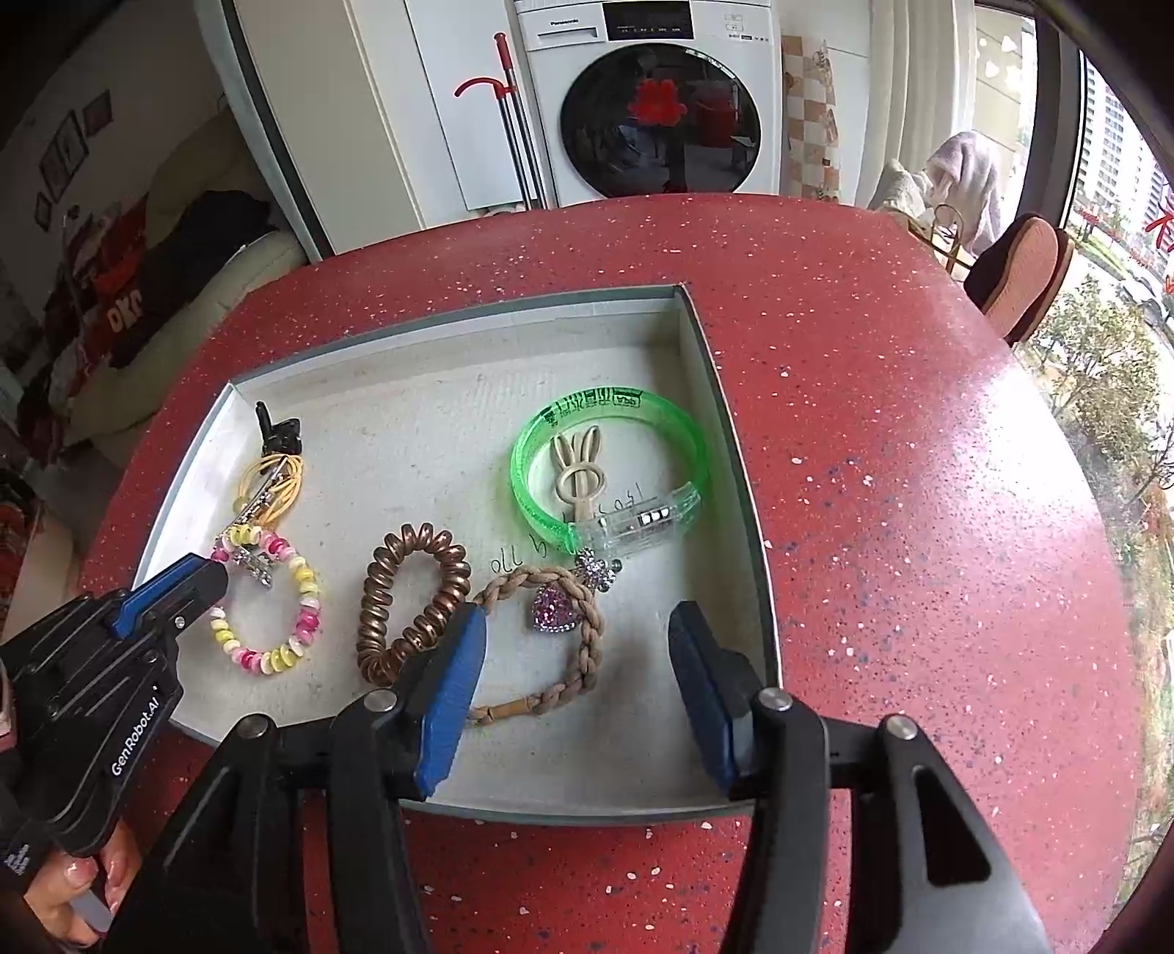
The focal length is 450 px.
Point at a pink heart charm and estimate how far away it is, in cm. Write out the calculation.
Position in the image: (552, 610)
Opposite edges: (537, 593), (565, 632)
Size in pixels = √((565 − 537)² + (632 − 593)²) = 48 px
Real size ≈ 1.6 cm
Distance from the camera = focal length × real size ÷ size in pixels = 450 × 1.6 ÷ 48 = 15.0 cm
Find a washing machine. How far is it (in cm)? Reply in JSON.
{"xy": [695, 130], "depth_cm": 78.6}
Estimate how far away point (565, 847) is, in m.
0.111
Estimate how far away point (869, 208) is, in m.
0.539
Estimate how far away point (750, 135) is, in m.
0.768
